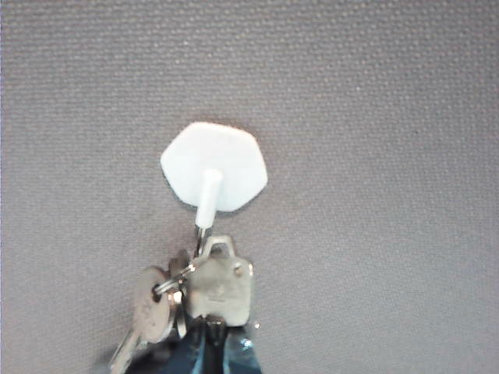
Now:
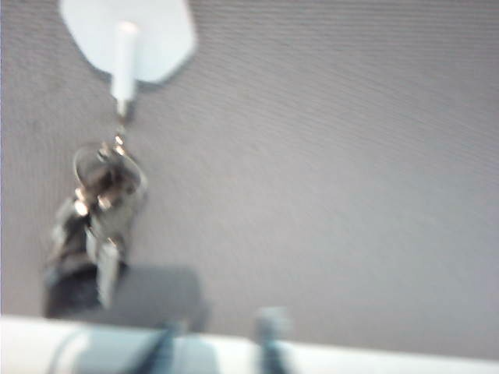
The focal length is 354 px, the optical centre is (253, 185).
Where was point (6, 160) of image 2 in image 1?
[95, 274]
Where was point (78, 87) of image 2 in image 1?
[166, 216]
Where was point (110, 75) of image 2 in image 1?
[194, 207]
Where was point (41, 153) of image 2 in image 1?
[126, 269]
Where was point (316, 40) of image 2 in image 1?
[375, 173]
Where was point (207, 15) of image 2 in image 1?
[279, 159]
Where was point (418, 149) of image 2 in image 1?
[484, 263]
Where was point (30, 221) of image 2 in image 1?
[105, 328]
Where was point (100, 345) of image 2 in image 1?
out of view
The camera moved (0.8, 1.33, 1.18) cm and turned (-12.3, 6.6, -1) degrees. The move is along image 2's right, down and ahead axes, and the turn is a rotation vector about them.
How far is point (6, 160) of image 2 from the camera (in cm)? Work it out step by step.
Match in image 1: (95, 274)
Lens distortion: small
Corrected for the turn = (95, 274) rotated by (12.3, -6.6, 1) degrees = (48, 196)
Disparity in x = 48 - 6 = 42 px
Pixels from centre = 48 - 253 = -205 px
Depth = (focal length * move right - pixels from centre * move ahead) / disparity = (354 * 0.8 - (-205) * 1.18) / 42 = (283.2 - (-241.9)) / 42 = 525.1 / 42 = 12.5 cm
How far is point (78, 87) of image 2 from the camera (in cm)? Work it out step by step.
Match in image 1: (166, 216)
Lens distortion: small
Corrected for the turn = (166, 216) rotated by (12.3, -6.6, 1) degrees = (121, 137)
Disparity in y = 137 - 87 = 50 px
Pixels from centre = 137 - 185 = -48 px
Depth = (focal length * move down - pixels from centre * move ahead) / disparity = (354 * 1.33 - (-48) * 1.18) / 50 = (470.82 - (-56.64)) / 50 = 527.46 / 50 = 10.5 cm
